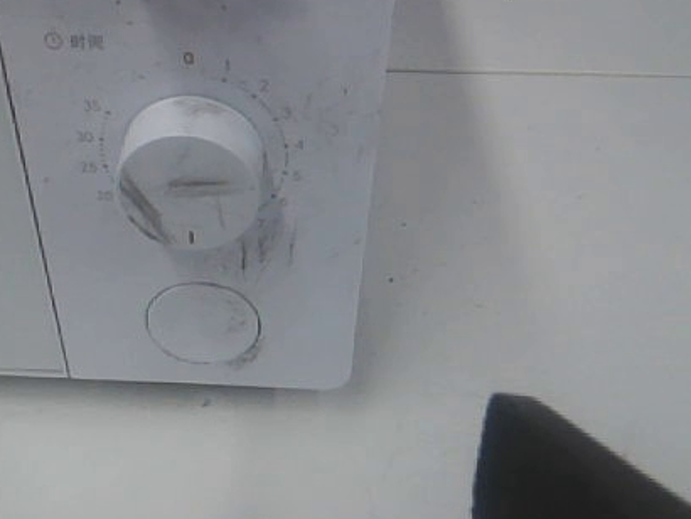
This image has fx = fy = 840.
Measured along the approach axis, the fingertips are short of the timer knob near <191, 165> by 3.7 inches.
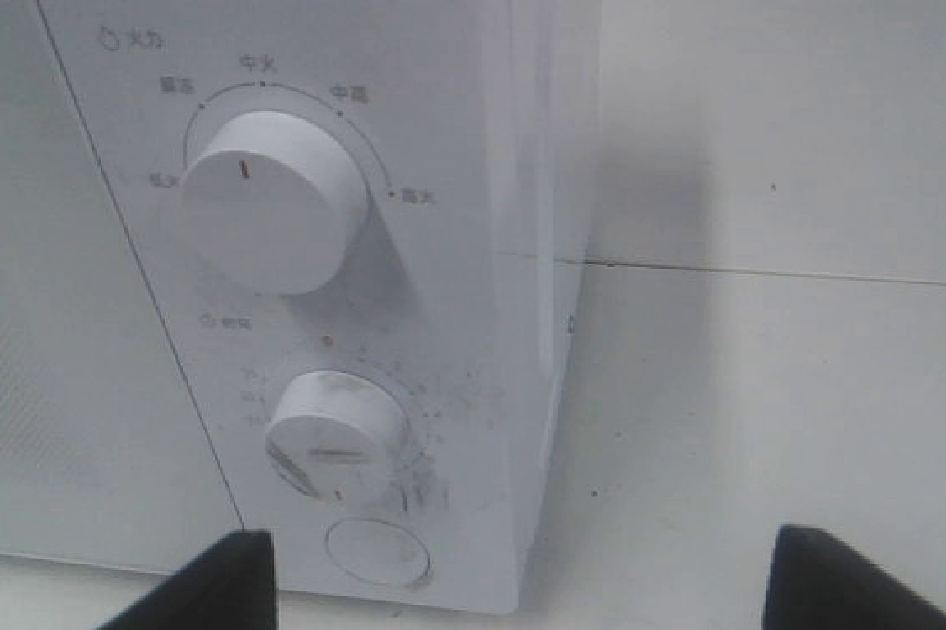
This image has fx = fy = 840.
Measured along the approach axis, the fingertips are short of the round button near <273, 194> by 3.0 inches.
